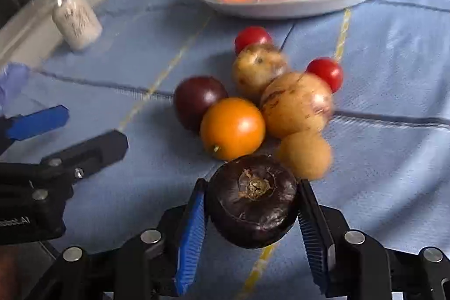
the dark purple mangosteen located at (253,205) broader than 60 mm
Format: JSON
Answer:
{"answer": false}
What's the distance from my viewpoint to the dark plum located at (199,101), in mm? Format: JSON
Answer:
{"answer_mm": 176}
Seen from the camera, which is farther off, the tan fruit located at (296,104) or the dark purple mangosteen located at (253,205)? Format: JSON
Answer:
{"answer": "tan fruit"}
